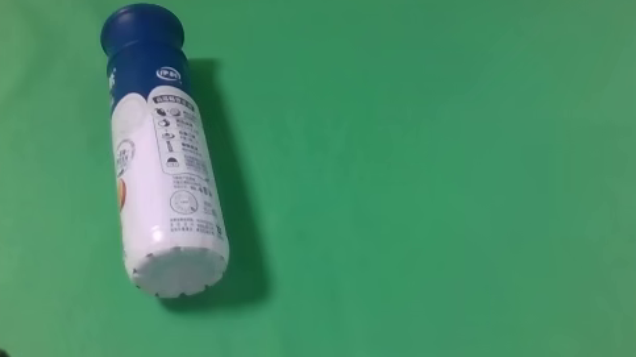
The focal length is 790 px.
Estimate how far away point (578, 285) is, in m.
0.413
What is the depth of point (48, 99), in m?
0.488
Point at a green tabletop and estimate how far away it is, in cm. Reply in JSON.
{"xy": [468, 120], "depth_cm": 48.3}
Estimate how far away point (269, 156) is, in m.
0.464
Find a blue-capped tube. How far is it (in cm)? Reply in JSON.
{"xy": [162, 181], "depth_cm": 38.4}
